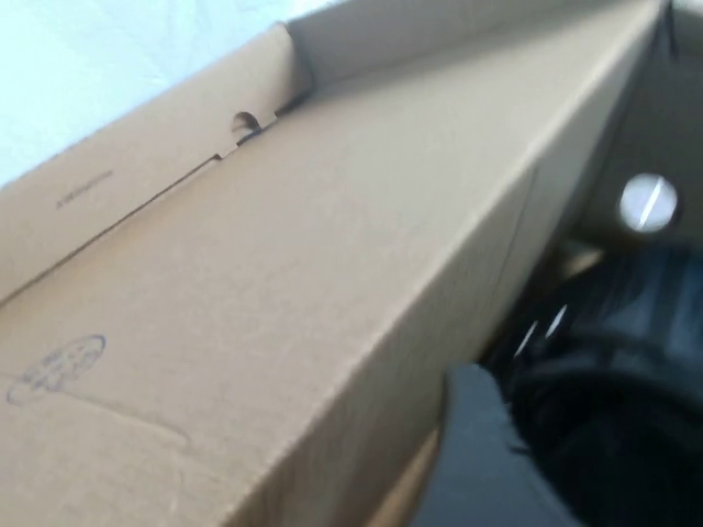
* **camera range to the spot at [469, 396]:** 9.7 cm
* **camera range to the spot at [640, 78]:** 28.2 cm
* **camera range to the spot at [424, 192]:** 20.1 cm
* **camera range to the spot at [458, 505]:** 6.8 cm
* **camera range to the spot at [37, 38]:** 26.9 cm
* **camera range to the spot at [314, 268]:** 19.1 cm
